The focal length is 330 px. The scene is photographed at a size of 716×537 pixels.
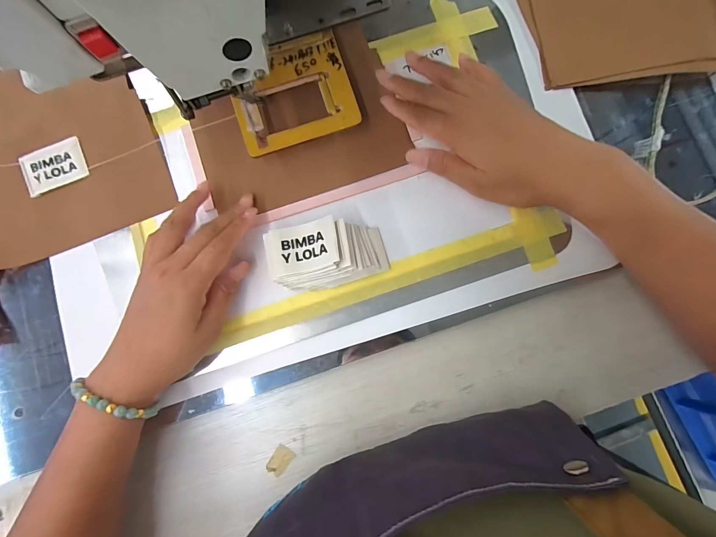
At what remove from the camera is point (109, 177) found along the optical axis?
0.32m

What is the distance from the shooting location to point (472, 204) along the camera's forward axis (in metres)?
0.31

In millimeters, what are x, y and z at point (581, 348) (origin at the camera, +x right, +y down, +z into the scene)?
(207, 74, 310)

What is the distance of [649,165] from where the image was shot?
1.017 ft

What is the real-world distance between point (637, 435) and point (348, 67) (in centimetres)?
105.1

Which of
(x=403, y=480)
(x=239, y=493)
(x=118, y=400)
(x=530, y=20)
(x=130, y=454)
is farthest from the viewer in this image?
(x=530, y=20)

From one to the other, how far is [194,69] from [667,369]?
455 mm

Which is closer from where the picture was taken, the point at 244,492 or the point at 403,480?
the point at 403,480

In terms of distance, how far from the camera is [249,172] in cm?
31.1

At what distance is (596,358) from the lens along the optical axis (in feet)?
1.02

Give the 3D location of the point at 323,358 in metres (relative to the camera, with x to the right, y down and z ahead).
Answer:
(-0.030, 0.078, 0.292)

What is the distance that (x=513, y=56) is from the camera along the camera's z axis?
32.4 cm

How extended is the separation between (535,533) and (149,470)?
303mm

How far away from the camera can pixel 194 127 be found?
0.32 metres

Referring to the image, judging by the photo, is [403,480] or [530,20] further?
[530,20]

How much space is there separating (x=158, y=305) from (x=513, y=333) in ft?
0.97

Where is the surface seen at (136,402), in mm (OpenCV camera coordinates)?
(-164, 100, 248)

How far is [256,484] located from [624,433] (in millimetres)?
958

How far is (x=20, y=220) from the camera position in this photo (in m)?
0.30

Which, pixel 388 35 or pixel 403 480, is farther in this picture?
pixel 388 35

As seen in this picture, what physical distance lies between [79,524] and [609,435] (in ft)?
3.49

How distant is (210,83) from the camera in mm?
227

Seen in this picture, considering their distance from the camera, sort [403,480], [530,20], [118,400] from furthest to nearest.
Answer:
1. [530,20]
2. [118,400]
3. [403,480]
